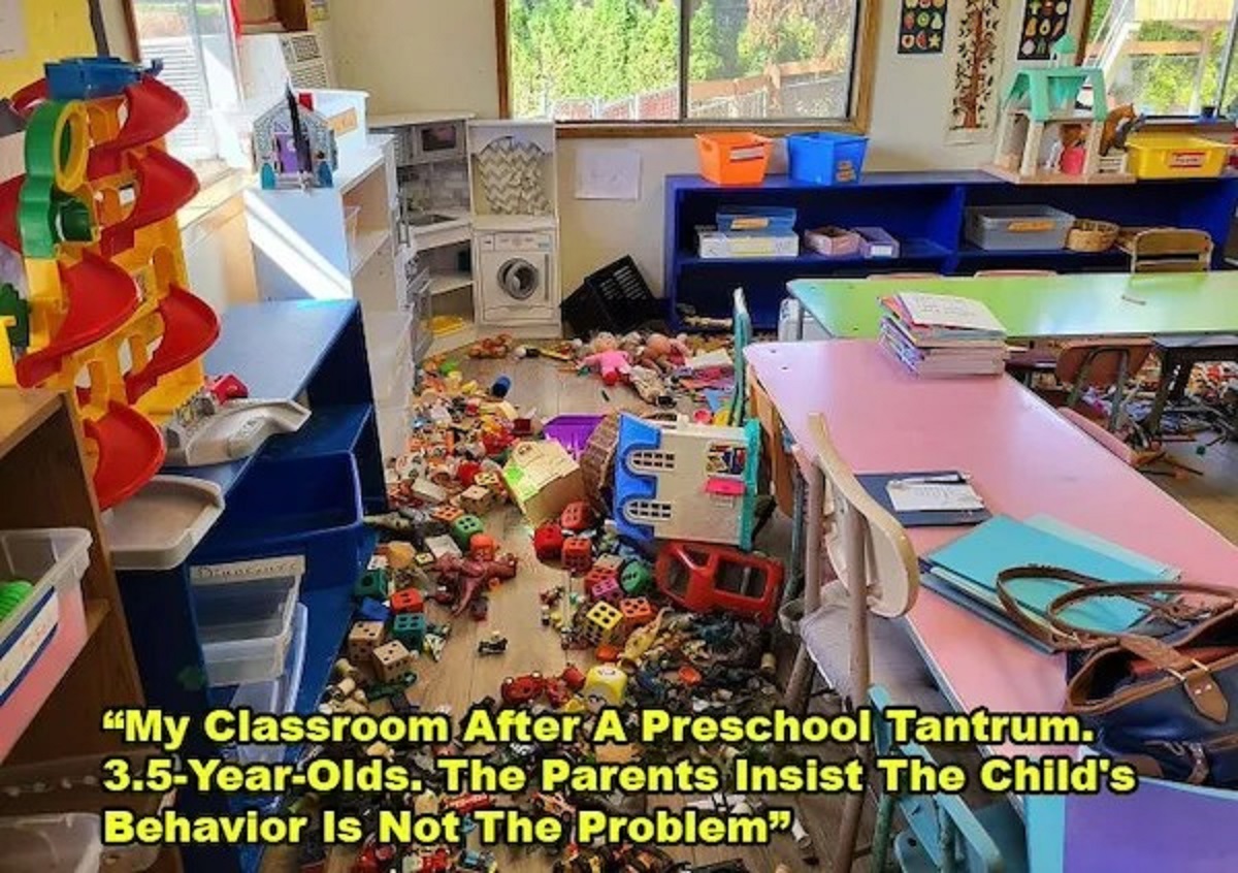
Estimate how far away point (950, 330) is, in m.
2.361
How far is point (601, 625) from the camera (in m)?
2.438
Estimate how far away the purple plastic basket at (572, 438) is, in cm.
351.2
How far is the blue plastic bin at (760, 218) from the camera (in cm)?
447.7
